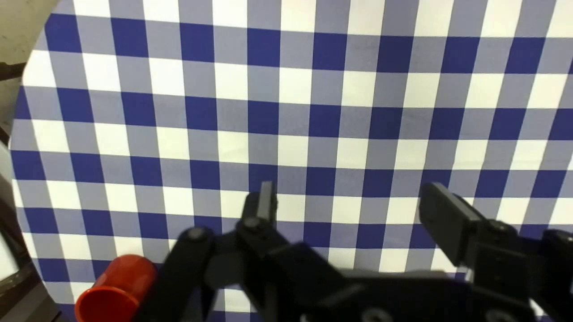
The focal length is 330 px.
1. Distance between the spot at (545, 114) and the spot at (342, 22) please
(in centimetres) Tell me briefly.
Estimated: 29.6 centimeters.
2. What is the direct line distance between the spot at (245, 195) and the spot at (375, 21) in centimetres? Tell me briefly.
Estimated: 28.7 centimeters.
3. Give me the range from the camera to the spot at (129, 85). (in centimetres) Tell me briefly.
Roughly 42.3 centimeters from the viewpoint.
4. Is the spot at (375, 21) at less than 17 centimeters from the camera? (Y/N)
N
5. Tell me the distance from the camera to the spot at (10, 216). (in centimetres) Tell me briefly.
Roughly 89.3 centimeters from the viewpoint.
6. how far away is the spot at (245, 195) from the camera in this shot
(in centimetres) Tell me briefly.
Approximately 47.6 centimeters.
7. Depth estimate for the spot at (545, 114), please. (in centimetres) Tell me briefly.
Estimated at 43.5 centimeters.
